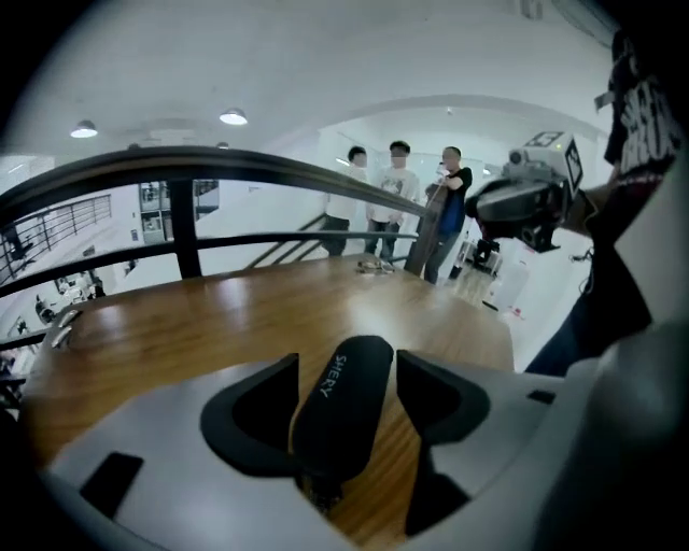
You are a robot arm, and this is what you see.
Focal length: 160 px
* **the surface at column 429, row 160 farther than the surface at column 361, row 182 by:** 2.20 metres
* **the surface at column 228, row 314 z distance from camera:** 0.24 metres
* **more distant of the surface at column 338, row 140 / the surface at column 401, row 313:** the surface at column 338, row 140
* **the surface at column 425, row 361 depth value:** 0.07 metres
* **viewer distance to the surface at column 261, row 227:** 1.80 metres
